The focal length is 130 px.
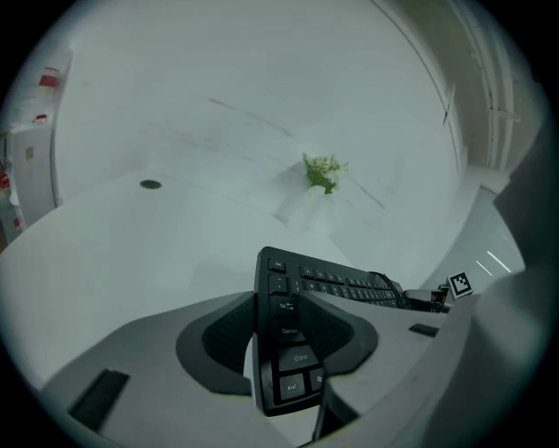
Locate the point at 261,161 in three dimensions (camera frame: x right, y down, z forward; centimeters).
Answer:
(-6.4, -23.0, 45.9)

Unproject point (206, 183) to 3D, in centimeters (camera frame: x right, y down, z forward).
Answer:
(-27.2, -15.2, 44.8)

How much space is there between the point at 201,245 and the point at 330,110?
0.627m

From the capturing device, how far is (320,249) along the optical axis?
51.1 cm

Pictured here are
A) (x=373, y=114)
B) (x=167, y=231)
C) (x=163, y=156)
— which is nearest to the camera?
(x=167, y=231)

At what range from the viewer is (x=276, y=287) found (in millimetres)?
115

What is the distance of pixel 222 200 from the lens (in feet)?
1.499

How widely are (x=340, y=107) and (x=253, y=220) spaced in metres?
0.566

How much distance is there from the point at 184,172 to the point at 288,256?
0.502 meters

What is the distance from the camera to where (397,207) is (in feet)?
2.425

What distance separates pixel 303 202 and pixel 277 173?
14.9cm

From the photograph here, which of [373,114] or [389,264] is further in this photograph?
[389,264]

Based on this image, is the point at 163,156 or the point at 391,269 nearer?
the point at 163,156

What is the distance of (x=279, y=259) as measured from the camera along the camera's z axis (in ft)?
0.440

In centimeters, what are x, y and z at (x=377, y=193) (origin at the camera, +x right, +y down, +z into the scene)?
(55.2, -17.0, 64.4)

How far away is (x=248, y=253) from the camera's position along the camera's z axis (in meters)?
0.308

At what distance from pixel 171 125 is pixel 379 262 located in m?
1.597

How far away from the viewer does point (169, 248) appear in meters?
0.205

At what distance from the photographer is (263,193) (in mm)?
517

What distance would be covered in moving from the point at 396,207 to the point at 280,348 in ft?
3.428

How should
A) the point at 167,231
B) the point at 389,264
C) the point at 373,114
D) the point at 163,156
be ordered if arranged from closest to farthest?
the point at 167,231 < the point at 163,156 < the point at 373,114 < the point at 389,264

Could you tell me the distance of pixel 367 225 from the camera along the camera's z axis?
2.429 ft

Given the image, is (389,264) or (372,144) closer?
(372,144)
